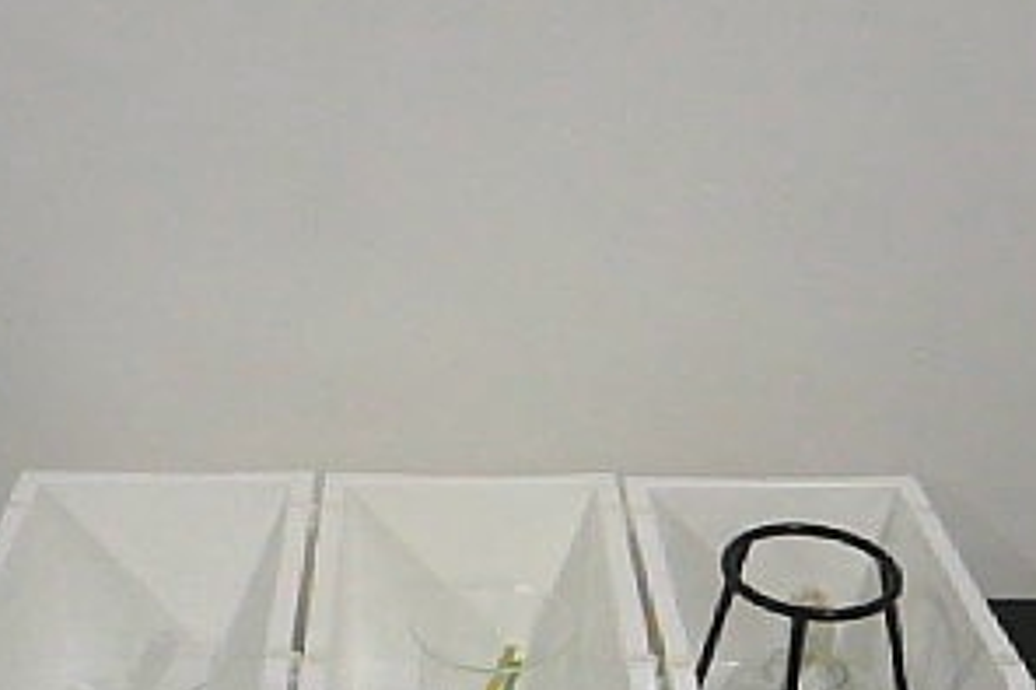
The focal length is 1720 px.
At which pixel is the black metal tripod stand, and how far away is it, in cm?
(733, 565), 90.0 cm
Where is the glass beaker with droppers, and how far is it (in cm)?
(477, 663), 92.1 cm
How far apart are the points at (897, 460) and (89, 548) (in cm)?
44.6
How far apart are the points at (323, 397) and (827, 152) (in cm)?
30.0
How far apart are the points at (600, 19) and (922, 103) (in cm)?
17.3
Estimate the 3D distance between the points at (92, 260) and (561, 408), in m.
0.266
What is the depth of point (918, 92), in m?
0.883
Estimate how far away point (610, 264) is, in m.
0.920
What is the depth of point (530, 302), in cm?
93.0
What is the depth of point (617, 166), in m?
0.897
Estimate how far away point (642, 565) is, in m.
0.838
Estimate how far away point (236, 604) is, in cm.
92.3
